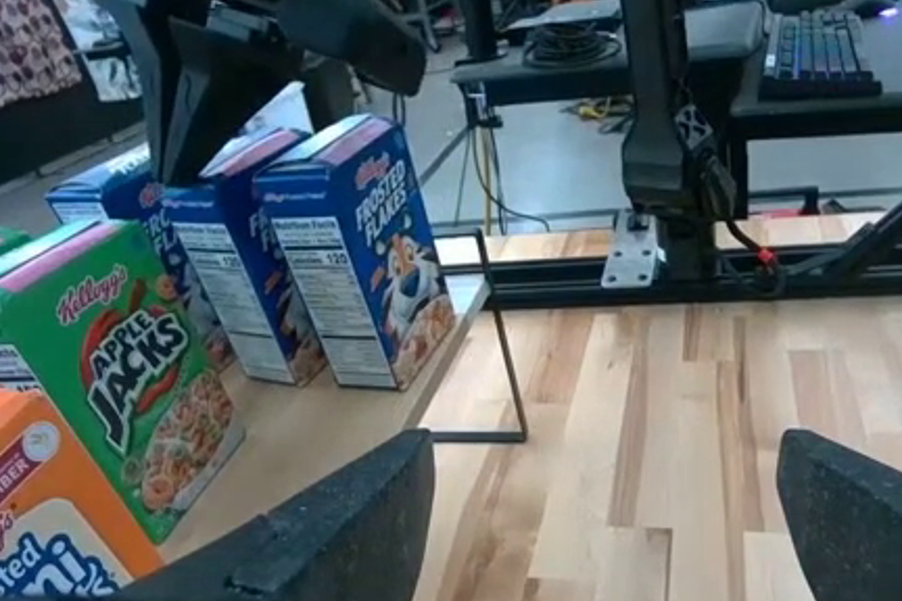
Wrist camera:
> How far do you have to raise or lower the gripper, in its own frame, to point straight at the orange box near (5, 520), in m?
Move 0.037 m down.
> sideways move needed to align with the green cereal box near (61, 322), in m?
Estimate: 0.189 m to the left.
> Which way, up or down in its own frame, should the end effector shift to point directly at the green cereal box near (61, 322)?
The gripper should go down.
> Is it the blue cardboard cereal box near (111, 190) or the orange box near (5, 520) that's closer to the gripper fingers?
The orange box is nearest.
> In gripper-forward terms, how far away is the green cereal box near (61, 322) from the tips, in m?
0.137 m in the pointing direction.
